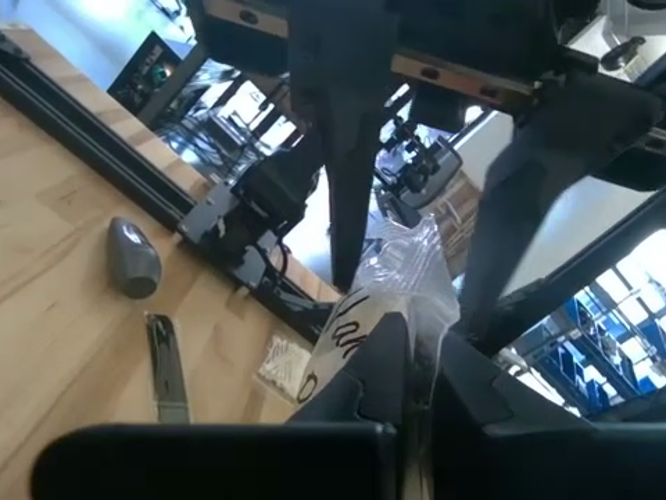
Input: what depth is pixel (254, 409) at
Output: The z-distance from the camera to pixel (254, 409) is 0.479 m.
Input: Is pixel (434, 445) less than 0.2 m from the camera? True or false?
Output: True
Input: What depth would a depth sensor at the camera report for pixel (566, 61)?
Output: The distance from the camera to pixel (566, 61) is 0.137 m.
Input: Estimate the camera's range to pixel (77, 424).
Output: The image puts pixel (77, 424) at a depth of 0.342 m.
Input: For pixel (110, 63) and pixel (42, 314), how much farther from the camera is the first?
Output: From the camera, pixel (110, 63) is more distant than pixel (42, 314) by 2.383 m.
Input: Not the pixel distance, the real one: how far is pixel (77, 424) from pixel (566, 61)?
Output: The actual distance between pixel (77, 424) and pixel (566, 61) is close to 0.381 m.
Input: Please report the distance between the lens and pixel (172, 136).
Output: The depth at pixel (172, 136) is 2.399 m.
